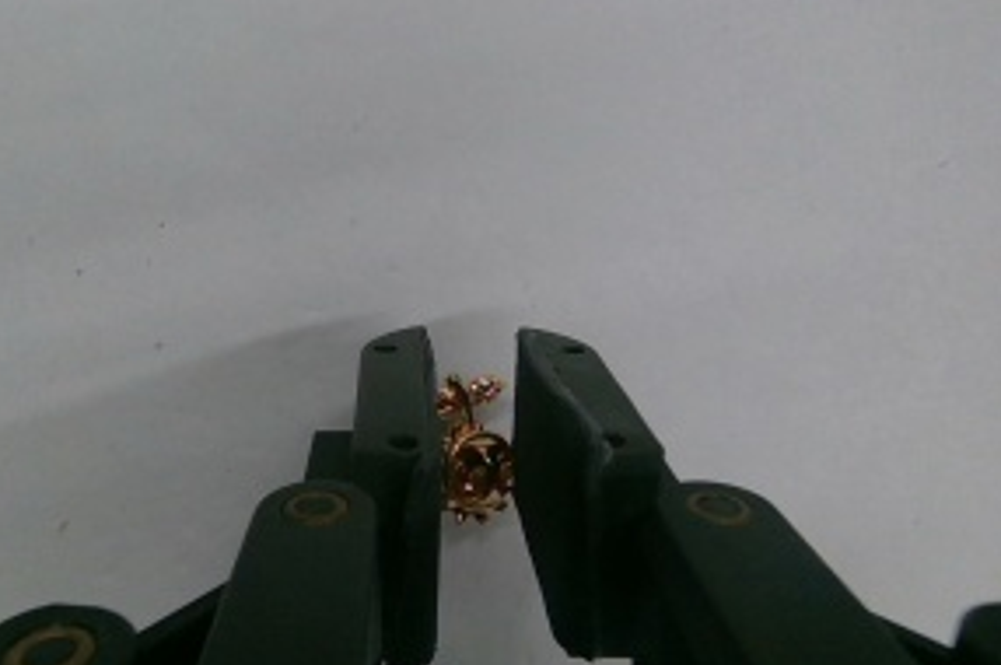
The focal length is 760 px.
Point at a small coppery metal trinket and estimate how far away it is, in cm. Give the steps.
Location: (477, 449)
Edge pixels: (472, 384), (483, 520)
Span in pixels = sqrt((483 - 472)^2 + (520 - 384)^2) = 136 px
True span: about 1.9 cm
Depth = focal length * true span / span in pixels = 760 * 1.9 / 136 = 10.6 cm
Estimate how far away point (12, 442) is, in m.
0.11
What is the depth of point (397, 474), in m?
0.08
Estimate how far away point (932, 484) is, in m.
0.13
